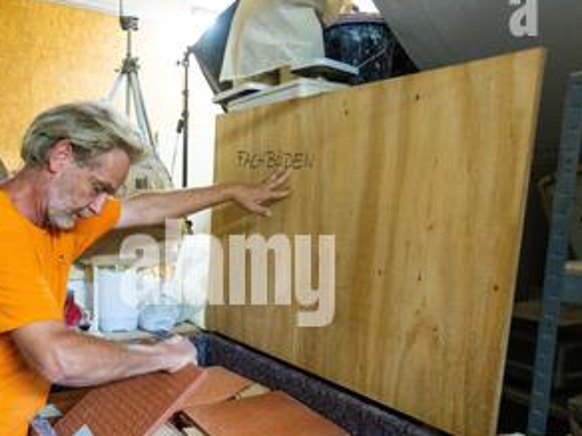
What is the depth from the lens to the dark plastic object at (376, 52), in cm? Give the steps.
Opposite edges: (325, 55), (408, 55)
True size across the line of sight ≈ 19.0 cm
Size in pixels = 408 − 325 = 83 px
Focal length ≈ 540 px
Distance = focal length × true size / size in pixels = 540 × 19.0 / 83 = 123.6 cm
